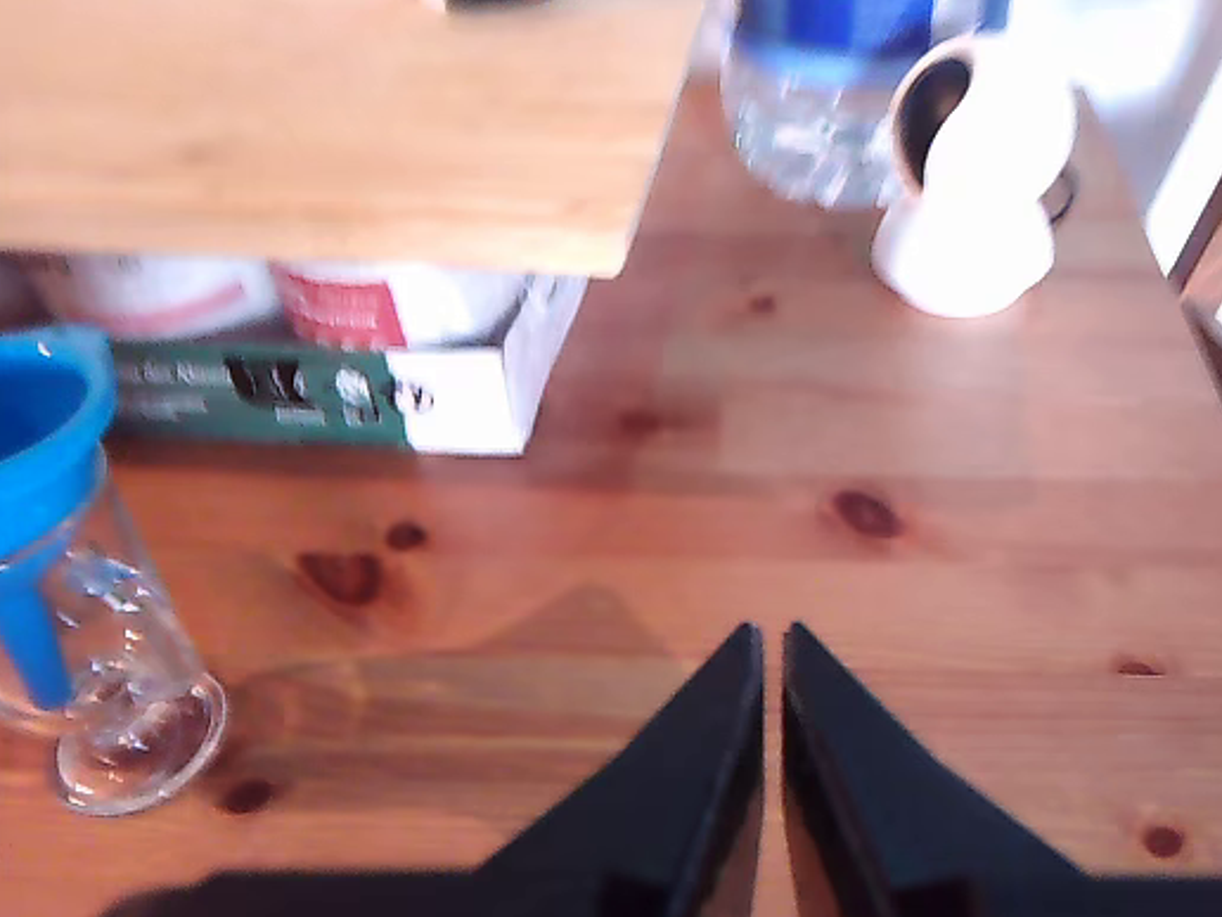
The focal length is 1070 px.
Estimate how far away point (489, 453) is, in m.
0.460
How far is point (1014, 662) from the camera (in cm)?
38.0
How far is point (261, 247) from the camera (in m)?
0.345
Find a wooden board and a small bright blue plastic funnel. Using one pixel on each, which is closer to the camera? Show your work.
Wooden board: at (1010, 510), depth ≈ 43.6 cm
Small bright blue plastic funnel: at (46, 380), depth ≈ 29.5 cm
Compare the depths: 29.5 < 43.6
Closer to the camera: small bright blue plastic funnel
